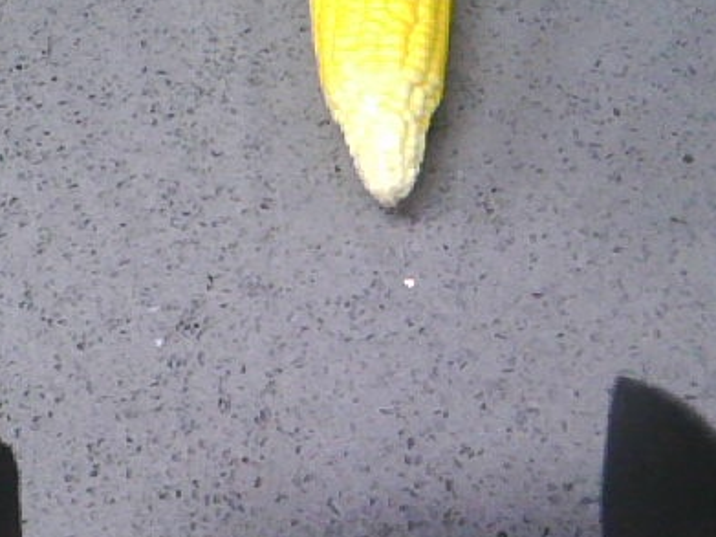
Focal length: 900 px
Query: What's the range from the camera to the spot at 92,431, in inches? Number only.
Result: 9.7
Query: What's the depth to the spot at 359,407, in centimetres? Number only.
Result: 25.5
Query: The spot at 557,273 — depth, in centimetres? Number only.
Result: 27.9
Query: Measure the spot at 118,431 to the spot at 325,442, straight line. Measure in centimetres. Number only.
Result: 5.7
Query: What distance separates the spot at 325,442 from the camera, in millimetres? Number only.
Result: 250
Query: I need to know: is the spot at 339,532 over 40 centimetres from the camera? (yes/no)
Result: no
